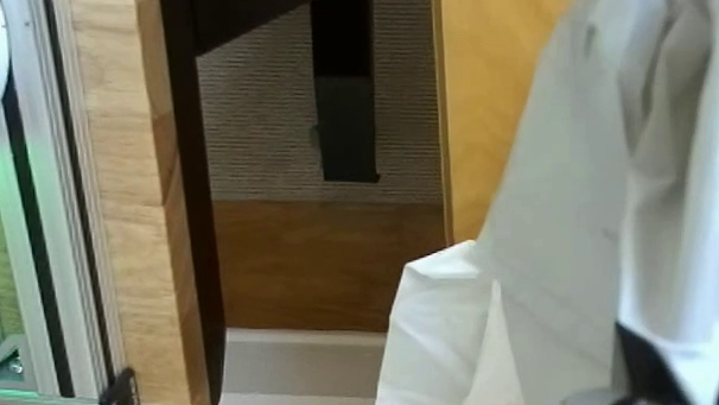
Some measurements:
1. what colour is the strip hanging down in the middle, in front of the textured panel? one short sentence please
the hanging strip is black.
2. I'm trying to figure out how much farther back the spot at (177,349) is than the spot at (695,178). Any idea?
415 millimeters.
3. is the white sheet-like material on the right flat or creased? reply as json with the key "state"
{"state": "creased"}
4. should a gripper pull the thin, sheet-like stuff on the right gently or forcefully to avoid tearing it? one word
gently
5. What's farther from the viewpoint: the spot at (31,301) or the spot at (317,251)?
The spot at (317,251).
